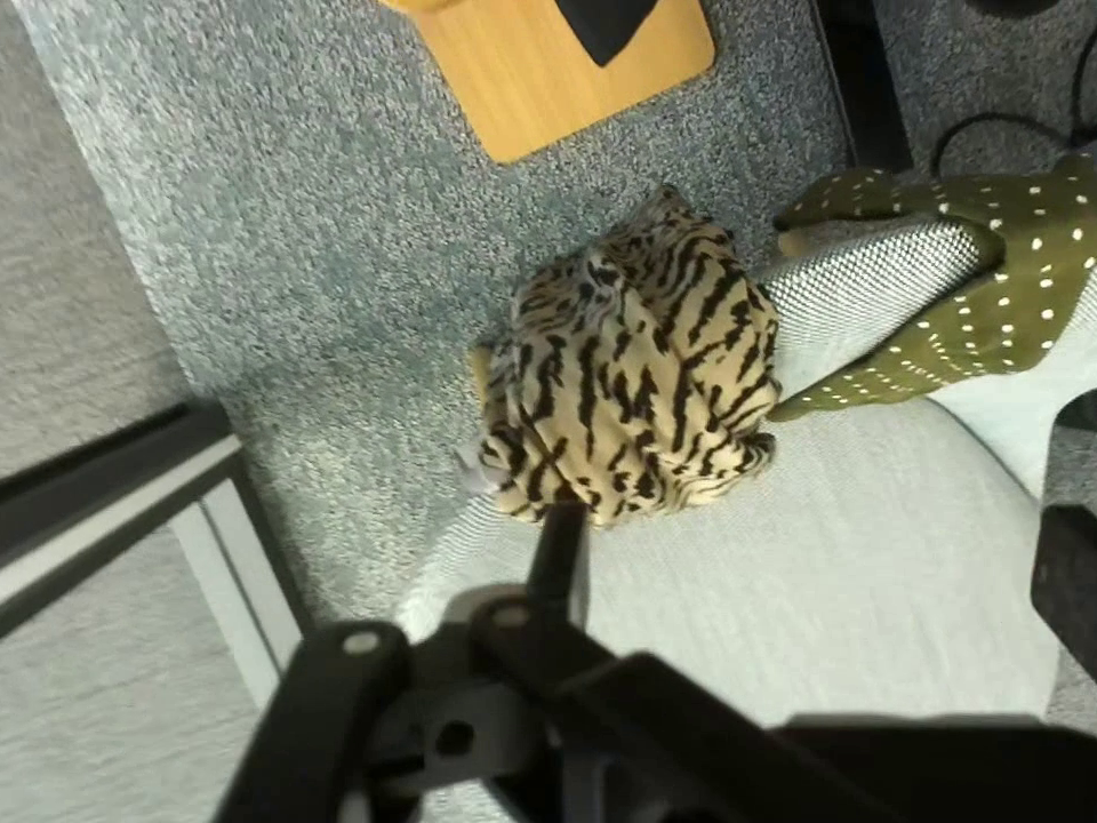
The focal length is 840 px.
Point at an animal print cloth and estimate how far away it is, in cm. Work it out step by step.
Position in the image: (626, 386)
Edges: (487, 478), (762, 294)
Apparent size = √((762 − 487)² + (478 − 294)²) = 331 px
True size ≈ 11.2 cm
Distance from the camera = focal length × true size / apparent size = 840 × 11.2 / 331 = 28.4 cm
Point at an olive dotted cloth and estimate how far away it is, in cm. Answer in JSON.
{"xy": [1043, 218], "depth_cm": 27.9}
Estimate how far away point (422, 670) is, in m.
0.111
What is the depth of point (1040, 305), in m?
0.306
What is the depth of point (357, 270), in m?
1.104
